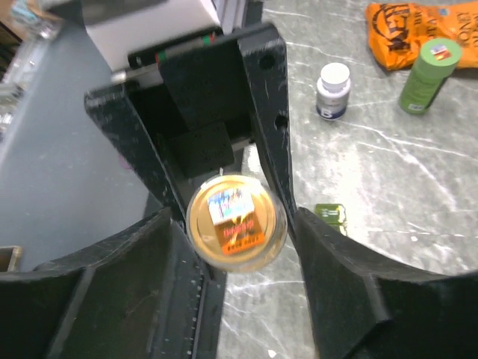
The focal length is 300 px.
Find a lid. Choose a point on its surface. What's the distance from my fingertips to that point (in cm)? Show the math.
Where the fingertips would meet: pixel (234, 214), depth ≈ 14.9 cm
Lid: pixel (236, 220), depth ≈ 12.2 cm
Ahead = object depth - fingertip depth = 12.2 - 14.9 = -2.7 cm
Right of the fingertips ≈ 0.2 cm
Down from the fingertips ≈ -0.1 cm
Distance = √(ahead² + right² + down²) = √((-2.7)² + 0.2² + (-0.1)²) = 2.7 cm
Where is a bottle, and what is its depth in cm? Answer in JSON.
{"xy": [334, 81], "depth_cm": 42.3}
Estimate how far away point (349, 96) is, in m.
0.508
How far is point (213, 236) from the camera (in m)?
0.122
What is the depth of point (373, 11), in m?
0.536
